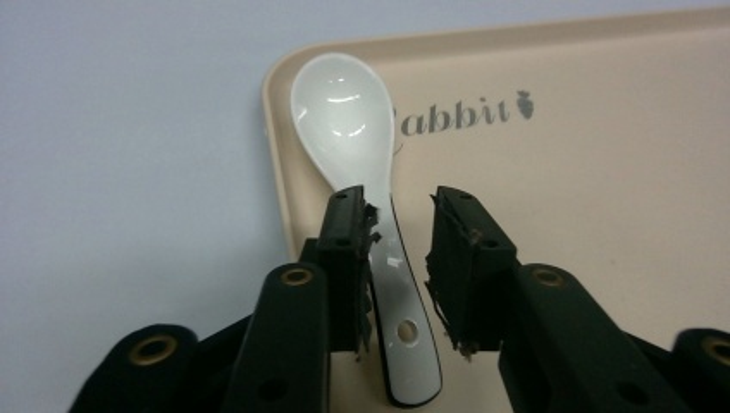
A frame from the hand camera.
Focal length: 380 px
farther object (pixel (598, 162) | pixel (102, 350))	Pixel (598, 162).
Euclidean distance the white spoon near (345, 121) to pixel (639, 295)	130 millimeters.
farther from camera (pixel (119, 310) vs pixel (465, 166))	Pixel (465, 166).
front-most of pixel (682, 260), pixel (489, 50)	Pixel (682, 260).
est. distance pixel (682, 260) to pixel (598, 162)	51 millimeters.
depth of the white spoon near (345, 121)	156 millimeters.
